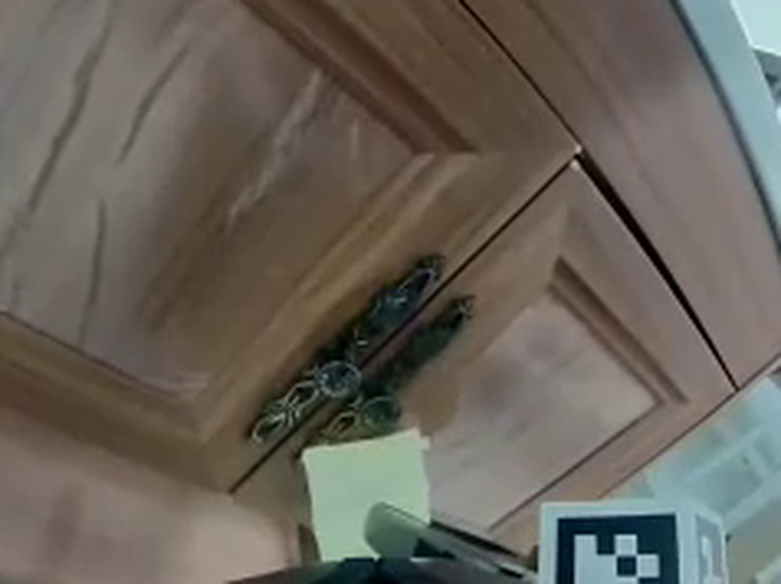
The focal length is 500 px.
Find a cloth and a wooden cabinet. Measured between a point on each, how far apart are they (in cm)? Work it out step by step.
Cloth: at (362, 497), depth ≈ 30.4 cm
Wooden cabinet: at (162, 142), depth ≈ 18.1 cm
Gap across the image ≈ 19.8 cm
Depth gap = 30.4 - 18.1 = 12.3 cm
Total distance = √(gap across the image² + depth gap²) = √(19.8² + 12.3²) = 23.3 cm
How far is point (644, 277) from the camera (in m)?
0.255
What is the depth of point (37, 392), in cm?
22.9
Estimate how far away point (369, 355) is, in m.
0.250
